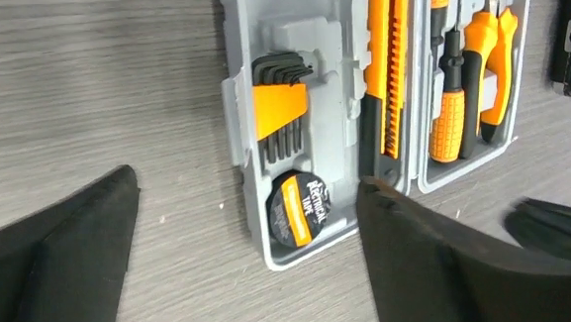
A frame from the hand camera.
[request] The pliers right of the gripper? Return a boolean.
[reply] True
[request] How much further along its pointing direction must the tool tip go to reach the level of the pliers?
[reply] 156 millimeters
